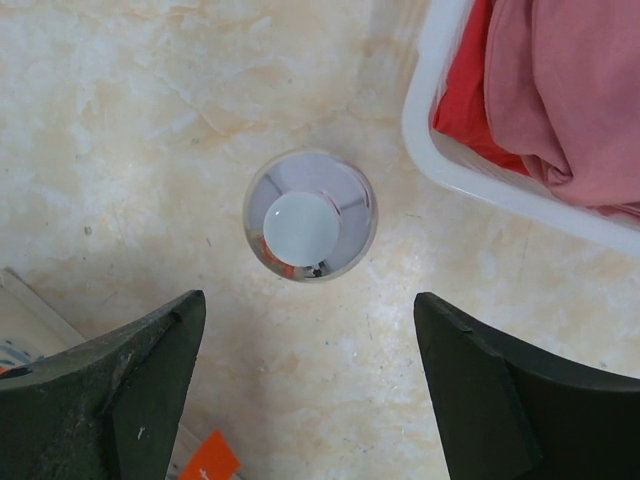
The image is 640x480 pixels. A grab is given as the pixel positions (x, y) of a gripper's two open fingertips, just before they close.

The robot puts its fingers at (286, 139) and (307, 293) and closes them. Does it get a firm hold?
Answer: Yes

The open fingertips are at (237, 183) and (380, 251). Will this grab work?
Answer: Yes

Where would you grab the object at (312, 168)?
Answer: [[243, 169], [374, 262]]

